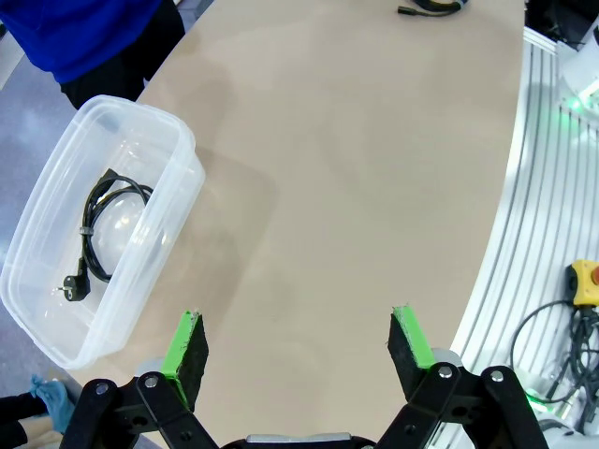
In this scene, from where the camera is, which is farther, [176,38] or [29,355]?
[29,355]

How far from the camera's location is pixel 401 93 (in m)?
0.462

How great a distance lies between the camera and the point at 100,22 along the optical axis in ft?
1.614

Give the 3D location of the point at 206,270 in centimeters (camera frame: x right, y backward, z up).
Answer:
(-12.0, -43.3, -5.3)

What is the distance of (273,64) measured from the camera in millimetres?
499

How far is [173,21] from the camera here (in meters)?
0.715

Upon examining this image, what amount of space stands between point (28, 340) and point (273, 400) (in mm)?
1802

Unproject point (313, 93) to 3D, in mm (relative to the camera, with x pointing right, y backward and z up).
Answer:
(22, -477, 204)

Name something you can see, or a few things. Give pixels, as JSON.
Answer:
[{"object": "clear plastic box", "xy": [177, 149]}]

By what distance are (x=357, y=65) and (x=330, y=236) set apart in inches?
10.79

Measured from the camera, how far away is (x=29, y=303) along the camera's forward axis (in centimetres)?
37.4

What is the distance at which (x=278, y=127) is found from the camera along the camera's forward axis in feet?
1.540

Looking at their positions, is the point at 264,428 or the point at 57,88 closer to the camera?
the point at 264,428

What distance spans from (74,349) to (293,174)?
37.6 centimetres

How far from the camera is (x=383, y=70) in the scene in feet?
1.557

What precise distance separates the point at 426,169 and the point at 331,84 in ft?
0.621

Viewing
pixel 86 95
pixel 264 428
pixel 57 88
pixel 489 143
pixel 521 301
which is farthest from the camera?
pixel 57 88

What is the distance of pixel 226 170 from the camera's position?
1.518 ft
